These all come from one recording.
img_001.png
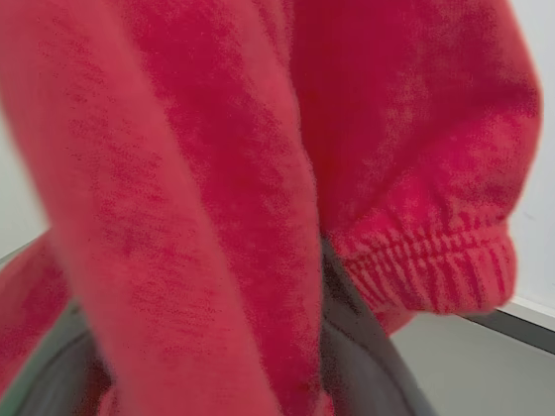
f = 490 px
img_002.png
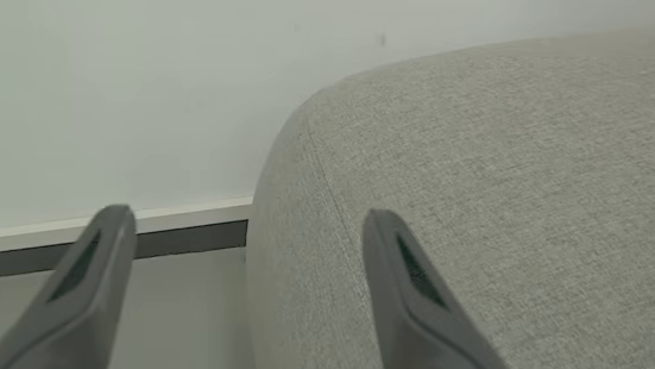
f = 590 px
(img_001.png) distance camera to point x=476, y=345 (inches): 27.3
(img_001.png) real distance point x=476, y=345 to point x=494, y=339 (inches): 1.1
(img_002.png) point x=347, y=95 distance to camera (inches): 13.8
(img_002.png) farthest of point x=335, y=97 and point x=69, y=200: point x=69, y=200
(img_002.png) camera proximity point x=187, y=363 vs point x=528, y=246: point x=528, y=246
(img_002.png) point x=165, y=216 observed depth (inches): 25.9
